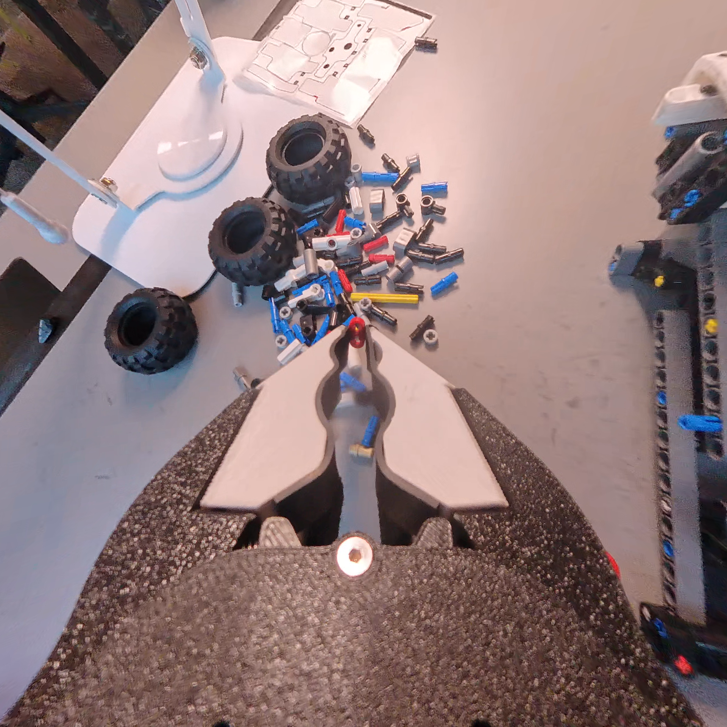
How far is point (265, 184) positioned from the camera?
220 millimetres

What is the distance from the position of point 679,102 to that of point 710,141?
17 mm

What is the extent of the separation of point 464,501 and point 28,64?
3.29m

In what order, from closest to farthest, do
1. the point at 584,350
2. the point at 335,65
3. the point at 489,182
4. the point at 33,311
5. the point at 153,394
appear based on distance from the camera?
the point at 584,350
the point at 489,182
the point at 153,394
the point at 335,65
the point at 33,311

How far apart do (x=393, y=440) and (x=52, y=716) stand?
6.7 centimetres

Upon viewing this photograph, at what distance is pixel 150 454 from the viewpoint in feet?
0.63

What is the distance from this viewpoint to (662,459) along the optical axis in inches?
4.76

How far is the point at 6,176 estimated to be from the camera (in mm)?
1637

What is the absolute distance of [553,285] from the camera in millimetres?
157

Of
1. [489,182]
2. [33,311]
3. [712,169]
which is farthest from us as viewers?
[33,311]

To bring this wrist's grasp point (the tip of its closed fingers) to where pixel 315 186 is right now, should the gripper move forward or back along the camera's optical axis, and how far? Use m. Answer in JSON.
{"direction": "forward", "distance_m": 0.037}

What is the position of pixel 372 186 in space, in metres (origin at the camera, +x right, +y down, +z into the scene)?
(0.006, -0.116, 0.200)

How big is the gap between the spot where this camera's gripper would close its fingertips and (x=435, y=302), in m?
0.05

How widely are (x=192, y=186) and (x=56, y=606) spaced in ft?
0.94

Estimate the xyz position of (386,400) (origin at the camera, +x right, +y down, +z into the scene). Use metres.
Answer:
(0.008, 0.013, 0.106)

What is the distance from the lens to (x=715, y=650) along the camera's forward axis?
10.0cm

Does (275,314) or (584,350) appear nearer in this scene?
(584,350)

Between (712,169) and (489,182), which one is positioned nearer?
(712,169)

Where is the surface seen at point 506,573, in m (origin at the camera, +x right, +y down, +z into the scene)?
(0.023, 0.034, 0.050)

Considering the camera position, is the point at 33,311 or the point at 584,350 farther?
the point at 33,311

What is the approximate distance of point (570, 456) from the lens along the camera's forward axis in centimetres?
13.7

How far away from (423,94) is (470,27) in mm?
60

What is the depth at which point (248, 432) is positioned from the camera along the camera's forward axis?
0.08m

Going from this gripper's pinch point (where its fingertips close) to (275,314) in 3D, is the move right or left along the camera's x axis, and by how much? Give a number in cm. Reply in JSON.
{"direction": "left", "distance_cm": 5.4}

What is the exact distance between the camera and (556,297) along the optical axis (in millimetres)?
155

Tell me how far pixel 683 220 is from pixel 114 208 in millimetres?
343

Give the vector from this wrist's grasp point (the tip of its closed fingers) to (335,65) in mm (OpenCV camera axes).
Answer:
(-21, -210, 77)
